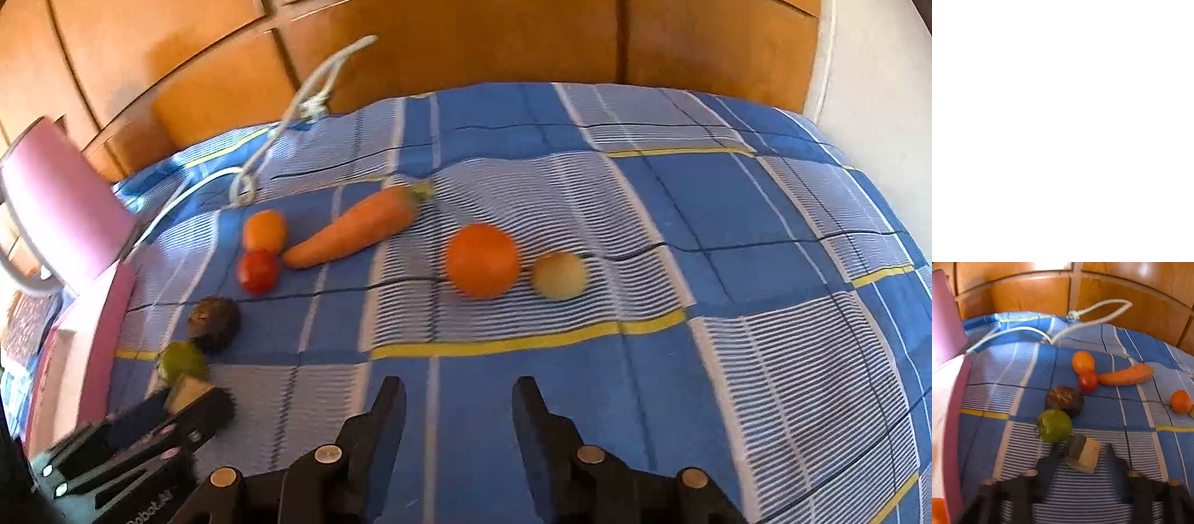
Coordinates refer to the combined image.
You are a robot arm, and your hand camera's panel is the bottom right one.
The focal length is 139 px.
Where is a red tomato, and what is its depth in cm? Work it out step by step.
Pixel: (1088, 380)
Edges: (1084, 371), (1092, 391)
Size in pixels = sqrt((1092 - 1084)^2 + (391 - 371)^2) = 22 px
Physical size: about 2.8 cm
Depth = focal length * physical size / size in pixels = 139 * 2.8 / 22 = 17.7 cm
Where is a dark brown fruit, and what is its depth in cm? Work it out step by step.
Pixel: (1065, 401)
Edges: (1047, 394), (1083, 406)
Size in pixels = sqrt((1083 - 1047)^2 + (406 - 394)^2) = 38 px
Physical size: about 4.2 cm
Depth = focal length * physical size / size in pixels = 139 * 4.2 / 38 = 15.4 cm
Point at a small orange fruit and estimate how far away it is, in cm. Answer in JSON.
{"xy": [1083, 361], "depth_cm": 18.5}
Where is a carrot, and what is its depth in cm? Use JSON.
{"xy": [1126, 375], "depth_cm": 19.1}
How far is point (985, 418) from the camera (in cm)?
13.4
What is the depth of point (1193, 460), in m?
0.135
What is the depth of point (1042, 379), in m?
0.183
